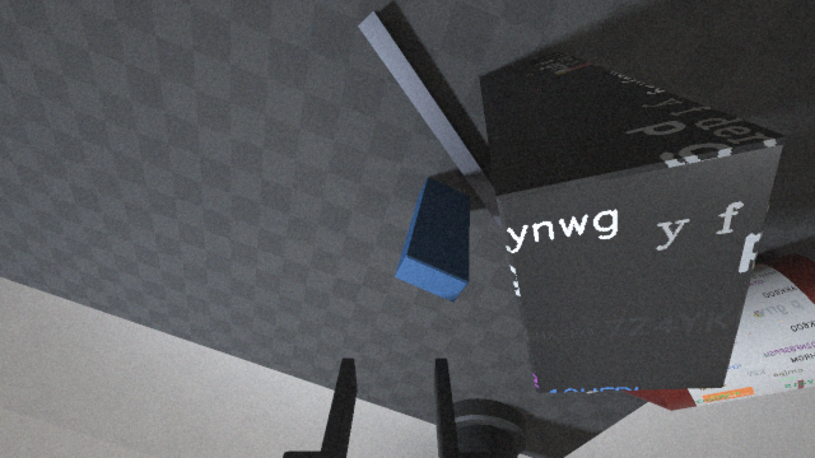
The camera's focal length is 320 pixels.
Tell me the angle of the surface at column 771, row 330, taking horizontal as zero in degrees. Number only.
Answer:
51
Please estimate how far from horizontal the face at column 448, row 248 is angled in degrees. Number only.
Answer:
90
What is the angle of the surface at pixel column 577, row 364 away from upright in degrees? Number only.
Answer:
90
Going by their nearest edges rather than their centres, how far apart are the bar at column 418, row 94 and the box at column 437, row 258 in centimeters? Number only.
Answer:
0.8
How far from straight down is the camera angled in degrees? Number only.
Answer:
34
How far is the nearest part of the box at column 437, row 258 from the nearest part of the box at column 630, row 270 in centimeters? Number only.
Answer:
2.3
